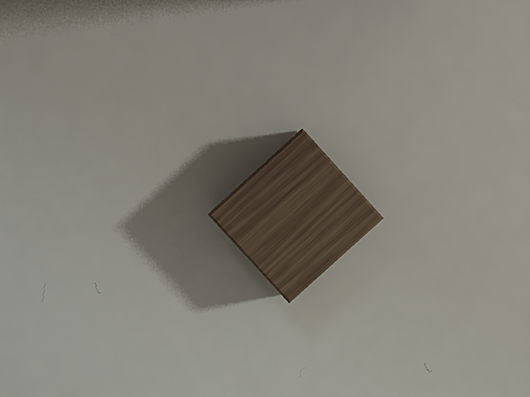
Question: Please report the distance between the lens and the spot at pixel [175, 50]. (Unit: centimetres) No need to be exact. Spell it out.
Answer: Thirty-three centimetres.

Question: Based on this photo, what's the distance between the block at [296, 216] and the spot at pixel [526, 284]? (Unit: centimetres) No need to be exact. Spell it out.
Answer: Nine centimetres.

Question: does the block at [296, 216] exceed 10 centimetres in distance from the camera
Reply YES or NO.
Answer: YES.

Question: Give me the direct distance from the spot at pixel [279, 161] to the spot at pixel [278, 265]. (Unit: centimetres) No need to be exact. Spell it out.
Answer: Four centimetres.

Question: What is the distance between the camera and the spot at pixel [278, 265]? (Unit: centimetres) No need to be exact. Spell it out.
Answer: Thirty-one centimetres.

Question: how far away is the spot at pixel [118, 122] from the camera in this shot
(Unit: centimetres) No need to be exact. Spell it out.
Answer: Thirty-three centimetres.

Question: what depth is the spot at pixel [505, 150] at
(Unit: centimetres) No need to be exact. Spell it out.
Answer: Thirty-three centimetres.

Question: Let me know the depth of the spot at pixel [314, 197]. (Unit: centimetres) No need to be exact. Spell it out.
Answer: Thirty-one centimetres.

